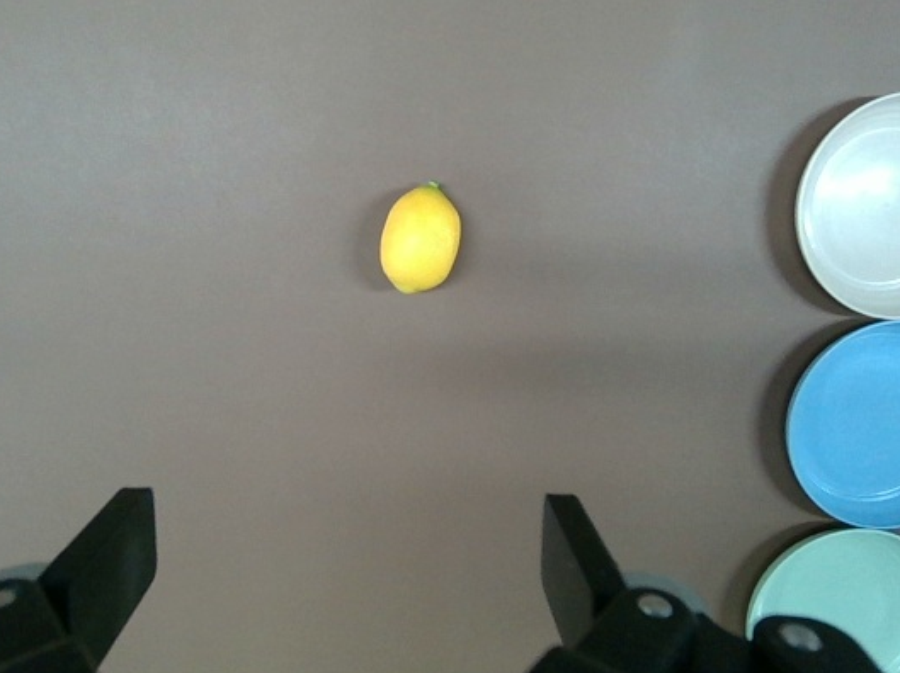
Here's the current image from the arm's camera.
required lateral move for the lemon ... Right.
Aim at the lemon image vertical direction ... Up.
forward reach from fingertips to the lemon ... 359mm.
